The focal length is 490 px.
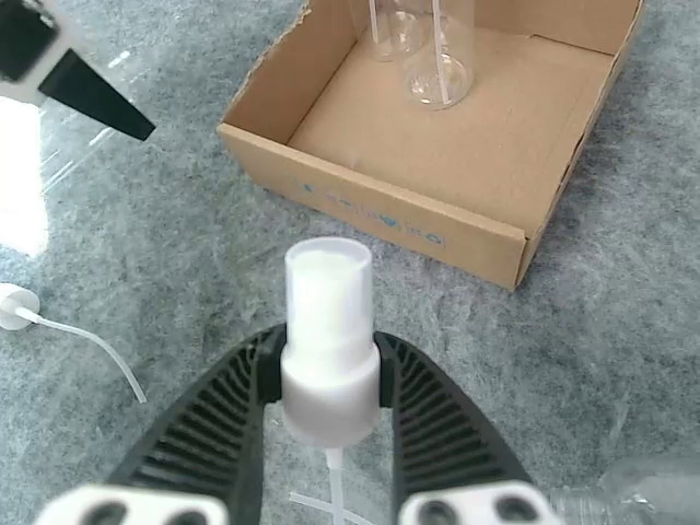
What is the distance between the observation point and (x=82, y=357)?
0.277m

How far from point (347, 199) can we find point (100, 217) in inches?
7.13

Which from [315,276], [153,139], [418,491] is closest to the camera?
[418,491]

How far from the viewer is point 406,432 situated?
9.5cm

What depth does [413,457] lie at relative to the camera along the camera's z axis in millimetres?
89

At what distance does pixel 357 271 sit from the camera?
110mm

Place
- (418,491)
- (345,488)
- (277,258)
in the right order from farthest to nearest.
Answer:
(277,258), (345,488), (418,491)

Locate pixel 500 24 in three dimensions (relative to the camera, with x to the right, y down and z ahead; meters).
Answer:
(0.085, -0.145, 0.301)

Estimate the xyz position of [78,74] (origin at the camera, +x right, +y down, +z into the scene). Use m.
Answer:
(-0.134, -0.089, 0.234)

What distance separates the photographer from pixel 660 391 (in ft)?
0.692

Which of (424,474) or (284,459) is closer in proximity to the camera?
(424,474)

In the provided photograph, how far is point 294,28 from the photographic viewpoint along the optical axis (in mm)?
276

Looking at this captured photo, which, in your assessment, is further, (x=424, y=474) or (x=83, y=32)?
(x=83, y=32)

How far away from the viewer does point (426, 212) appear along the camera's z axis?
21.2 cm

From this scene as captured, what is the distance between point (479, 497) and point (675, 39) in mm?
321

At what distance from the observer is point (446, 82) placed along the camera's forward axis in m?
0.291

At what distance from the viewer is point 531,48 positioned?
305 mm

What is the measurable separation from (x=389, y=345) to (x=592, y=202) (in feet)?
0.591

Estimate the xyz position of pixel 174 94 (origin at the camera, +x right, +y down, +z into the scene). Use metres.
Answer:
(-0.136, -0.123, 0.361)

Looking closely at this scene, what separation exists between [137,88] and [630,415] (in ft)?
1.253

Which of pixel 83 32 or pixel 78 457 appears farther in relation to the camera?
pixel 83 32

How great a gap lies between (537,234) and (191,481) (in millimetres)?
167

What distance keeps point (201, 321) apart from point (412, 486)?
0.212m
